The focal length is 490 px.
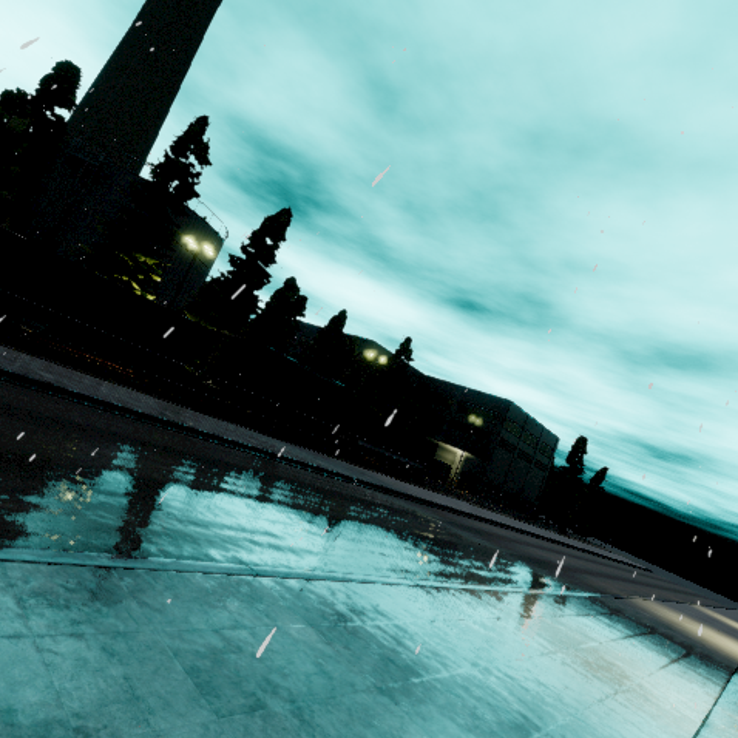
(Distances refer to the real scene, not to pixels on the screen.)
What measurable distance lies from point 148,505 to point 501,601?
389 inches

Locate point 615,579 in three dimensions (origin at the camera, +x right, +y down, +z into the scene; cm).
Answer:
(1934, 1653, 4317)

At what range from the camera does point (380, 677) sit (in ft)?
22.2

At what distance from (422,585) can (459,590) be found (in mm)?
1806

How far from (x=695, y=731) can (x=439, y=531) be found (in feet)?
46.1

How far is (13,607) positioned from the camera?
4.57 meters

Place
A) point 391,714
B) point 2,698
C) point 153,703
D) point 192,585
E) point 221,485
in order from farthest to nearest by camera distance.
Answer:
point 221,485, point 192,585, point 391,714, point 153,703, point 2,698

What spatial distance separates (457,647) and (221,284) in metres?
36.1

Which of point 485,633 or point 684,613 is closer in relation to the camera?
point 485,633

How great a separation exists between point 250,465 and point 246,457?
1390 mm

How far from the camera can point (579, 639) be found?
46.9 feet

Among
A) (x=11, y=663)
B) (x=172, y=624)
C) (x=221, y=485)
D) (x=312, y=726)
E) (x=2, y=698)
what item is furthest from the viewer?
(x=221, y=485)

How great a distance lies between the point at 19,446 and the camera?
9454 millimetres

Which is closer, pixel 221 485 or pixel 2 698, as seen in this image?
pixel 2 698

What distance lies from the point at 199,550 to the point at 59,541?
252 cm

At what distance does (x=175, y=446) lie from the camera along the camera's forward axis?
16195 mm

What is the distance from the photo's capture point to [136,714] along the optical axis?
4119 millimetres

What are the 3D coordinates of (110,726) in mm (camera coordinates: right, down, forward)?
(-1975, 2676, 3872)

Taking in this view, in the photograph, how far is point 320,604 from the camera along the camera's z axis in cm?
818

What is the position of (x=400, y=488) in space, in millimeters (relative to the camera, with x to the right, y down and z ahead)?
(1949, 8014, 35103)

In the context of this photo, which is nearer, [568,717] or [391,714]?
[391,714]

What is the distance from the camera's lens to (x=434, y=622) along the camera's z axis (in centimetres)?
996

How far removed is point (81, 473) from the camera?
9.65 m
